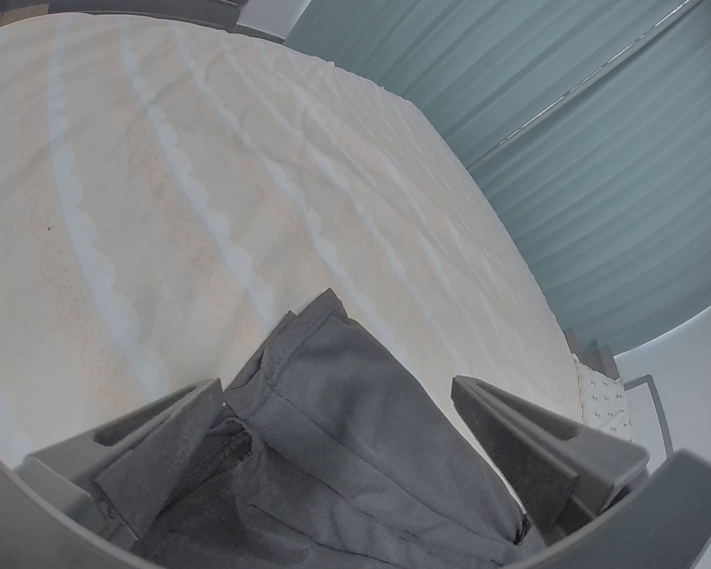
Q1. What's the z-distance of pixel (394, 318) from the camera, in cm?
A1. 23.7 centimetres

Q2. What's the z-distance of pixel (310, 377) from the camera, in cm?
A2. 14.5 centimetres

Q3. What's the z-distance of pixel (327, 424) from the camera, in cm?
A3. 13.5 centimetres

